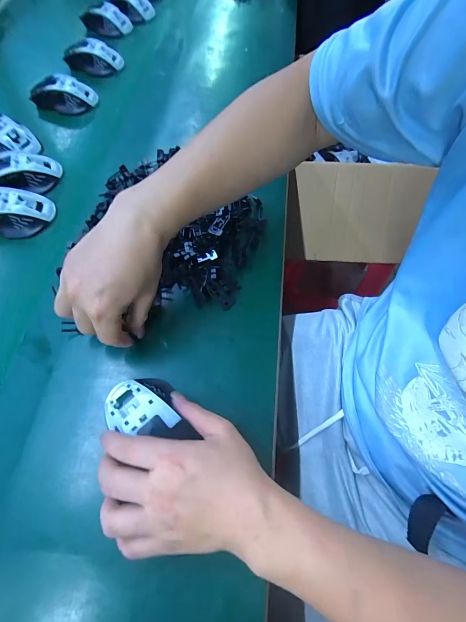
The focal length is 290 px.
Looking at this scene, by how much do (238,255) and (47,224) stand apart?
28.5 cm

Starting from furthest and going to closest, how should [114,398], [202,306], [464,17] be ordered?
1. [202,306]
2. [114,398]
3. [464,17]

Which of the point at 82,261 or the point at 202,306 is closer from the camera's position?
the point at 82,261

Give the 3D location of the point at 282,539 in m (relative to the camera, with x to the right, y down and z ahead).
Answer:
(0.036, 0.167, 0.215)

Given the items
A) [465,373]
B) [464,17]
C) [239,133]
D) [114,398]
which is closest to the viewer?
[464,17]

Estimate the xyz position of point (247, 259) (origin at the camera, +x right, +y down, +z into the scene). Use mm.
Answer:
(20, -71, 405)

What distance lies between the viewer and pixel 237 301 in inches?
14.92

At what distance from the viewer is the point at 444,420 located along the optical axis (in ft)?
0.926

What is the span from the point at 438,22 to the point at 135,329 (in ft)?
1.141

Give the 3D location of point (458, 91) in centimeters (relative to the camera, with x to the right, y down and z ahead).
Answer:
(15.2, -14.8, 19.9)

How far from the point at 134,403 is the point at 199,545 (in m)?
0.133

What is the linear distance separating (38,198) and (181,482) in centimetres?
43.6

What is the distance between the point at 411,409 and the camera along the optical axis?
12.14 inches

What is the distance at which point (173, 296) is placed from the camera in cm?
38.0

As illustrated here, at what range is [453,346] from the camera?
0.806 ft

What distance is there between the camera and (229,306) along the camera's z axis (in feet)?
1.227

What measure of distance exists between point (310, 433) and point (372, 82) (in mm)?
383

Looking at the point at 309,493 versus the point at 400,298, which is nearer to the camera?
the point at 400,298

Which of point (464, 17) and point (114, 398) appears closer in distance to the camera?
point (464, 17)

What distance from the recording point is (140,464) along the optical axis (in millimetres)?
246

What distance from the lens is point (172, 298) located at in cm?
38.0

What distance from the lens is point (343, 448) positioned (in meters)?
0.380

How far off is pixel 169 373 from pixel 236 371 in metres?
0.076
